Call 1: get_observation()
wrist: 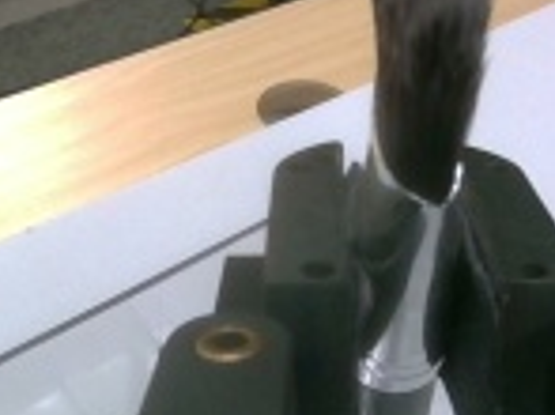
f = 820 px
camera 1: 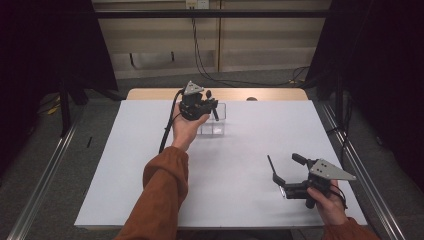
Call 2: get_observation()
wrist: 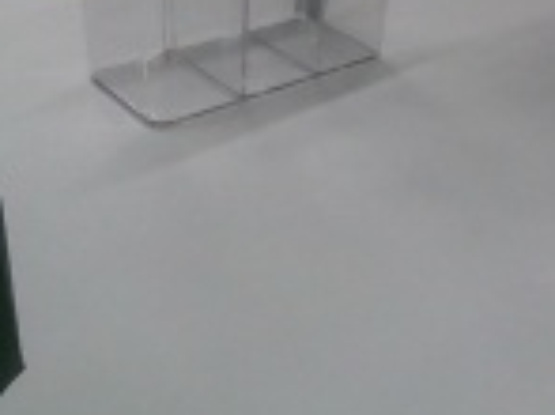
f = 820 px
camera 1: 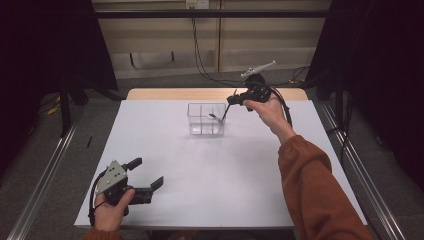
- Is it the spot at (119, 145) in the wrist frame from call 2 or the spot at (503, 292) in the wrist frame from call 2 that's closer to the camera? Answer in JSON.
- {"value": "spot at (503, 292) in the wrist frame from call 2"}
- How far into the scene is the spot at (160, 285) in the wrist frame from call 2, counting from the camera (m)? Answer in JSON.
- {"value_m": 0.251}
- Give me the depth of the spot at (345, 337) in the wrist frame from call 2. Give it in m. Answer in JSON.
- {"value_m": 0.236}
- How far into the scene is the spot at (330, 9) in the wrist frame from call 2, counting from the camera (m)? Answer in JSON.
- {"value_m": 0.349}
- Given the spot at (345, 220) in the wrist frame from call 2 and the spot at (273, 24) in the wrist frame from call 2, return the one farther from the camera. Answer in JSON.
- {"value": "spot at (273, 24) in the wrist frame from call 2"}
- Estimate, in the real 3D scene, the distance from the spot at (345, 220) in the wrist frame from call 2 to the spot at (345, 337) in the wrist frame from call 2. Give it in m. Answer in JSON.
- {"value_m": 0.055}
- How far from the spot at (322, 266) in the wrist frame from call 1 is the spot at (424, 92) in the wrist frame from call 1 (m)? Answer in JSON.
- {"value_m": 0.021}
